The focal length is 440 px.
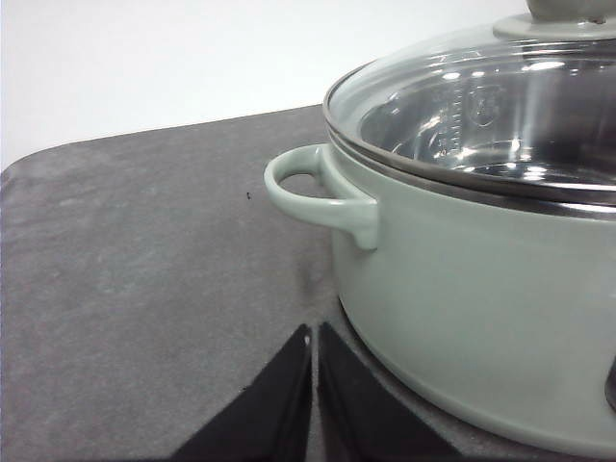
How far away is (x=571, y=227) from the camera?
13.2cm

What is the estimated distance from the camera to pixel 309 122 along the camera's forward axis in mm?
659

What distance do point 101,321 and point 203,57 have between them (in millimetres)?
474

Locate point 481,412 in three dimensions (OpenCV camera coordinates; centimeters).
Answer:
(7.0, 7.9, 19.1)

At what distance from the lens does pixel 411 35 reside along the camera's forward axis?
0.694 meters

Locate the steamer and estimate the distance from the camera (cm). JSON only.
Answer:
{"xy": [481, 319], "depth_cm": 16.5}

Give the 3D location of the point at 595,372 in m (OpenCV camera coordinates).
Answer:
(0.096, 0.050, 0.153)

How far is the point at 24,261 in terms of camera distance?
415 millimetres

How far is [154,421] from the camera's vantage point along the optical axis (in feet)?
0.823

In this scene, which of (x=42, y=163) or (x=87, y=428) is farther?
(x=42, y=163)

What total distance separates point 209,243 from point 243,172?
15.3 centimetres

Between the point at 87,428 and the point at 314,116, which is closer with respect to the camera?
the point at 87,428

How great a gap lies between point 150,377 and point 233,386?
0.186ft

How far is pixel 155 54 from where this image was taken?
25.82 inches

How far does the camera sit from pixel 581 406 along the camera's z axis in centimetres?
16.3

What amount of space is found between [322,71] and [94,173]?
37.2cm

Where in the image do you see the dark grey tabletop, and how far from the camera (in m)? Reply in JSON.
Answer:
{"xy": [145, 270], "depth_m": 0.378}

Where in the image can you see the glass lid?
(491, 107)

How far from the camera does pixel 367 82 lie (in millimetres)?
269

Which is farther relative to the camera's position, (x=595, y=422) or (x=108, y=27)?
(x=108, y=27)
